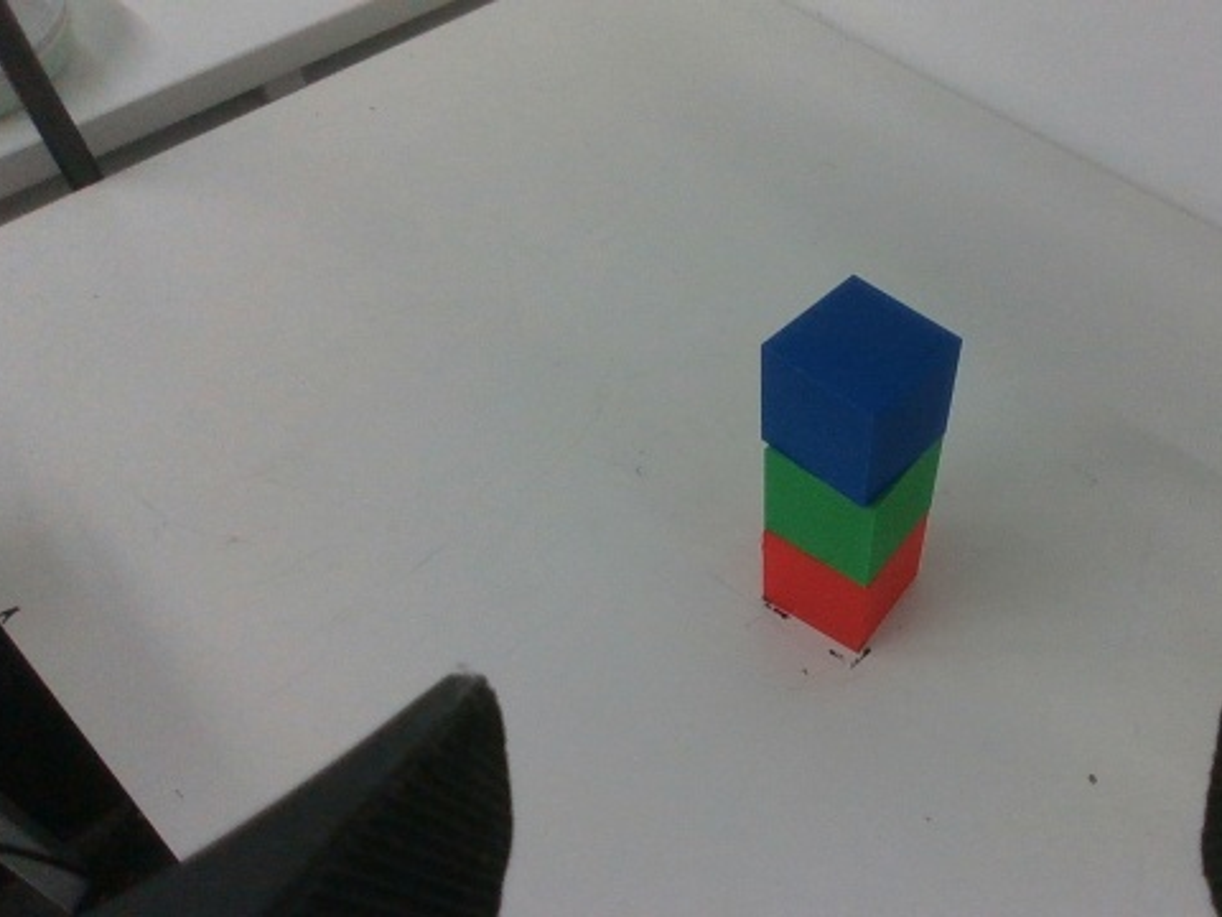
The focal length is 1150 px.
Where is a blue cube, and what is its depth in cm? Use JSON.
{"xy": [861, 357], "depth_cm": 38.7}
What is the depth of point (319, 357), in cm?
58.3
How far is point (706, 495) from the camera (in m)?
0.540
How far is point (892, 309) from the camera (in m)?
0.401
